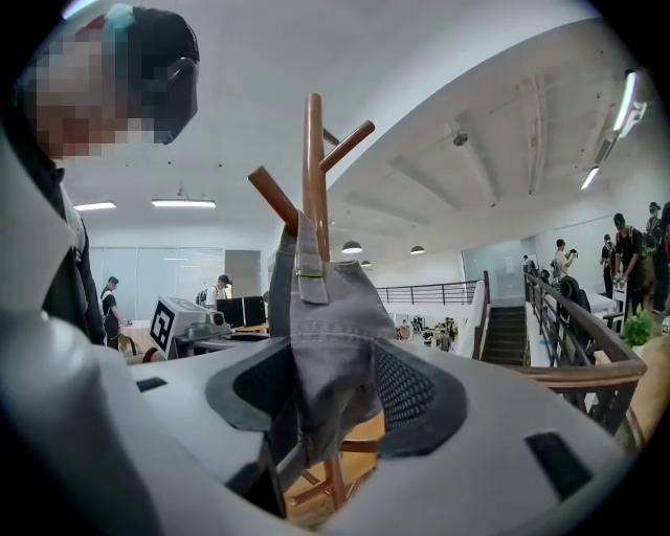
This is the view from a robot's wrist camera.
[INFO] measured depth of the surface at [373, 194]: 3.79 meters.
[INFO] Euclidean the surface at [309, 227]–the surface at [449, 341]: 7.58 meters.
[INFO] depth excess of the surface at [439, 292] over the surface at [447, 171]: 2.73 meters.
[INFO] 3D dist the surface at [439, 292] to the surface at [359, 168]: 6.18 meters.
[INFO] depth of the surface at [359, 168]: 0.99 meters.
